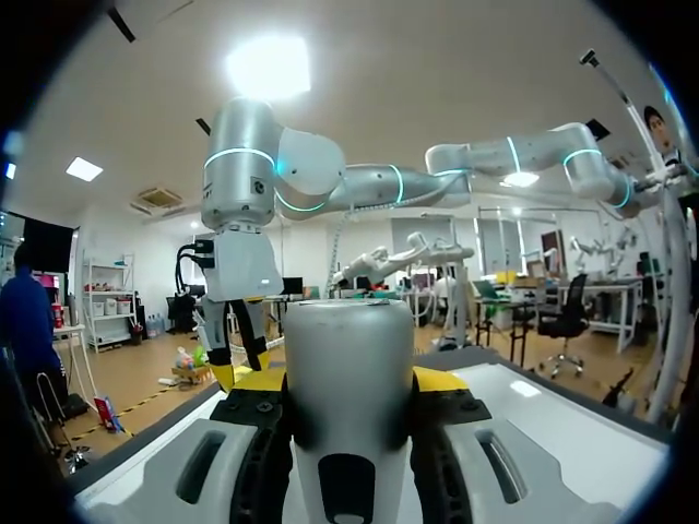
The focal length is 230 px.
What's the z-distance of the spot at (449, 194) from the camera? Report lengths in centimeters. Maybe 50.3 cm.
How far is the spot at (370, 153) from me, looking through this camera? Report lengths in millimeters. I'd estimate 2772 mm.
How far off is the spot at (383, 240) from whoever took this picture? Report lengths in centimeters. About 517.3 cm.
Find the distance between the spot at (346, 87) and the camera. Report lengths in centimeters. The camera is 157.1 cm from the spot at (346, 87).
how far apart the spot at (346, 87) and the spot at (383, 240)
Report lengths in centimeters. 379.2 cm or so.
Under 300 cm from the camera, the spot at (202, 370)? Yes.
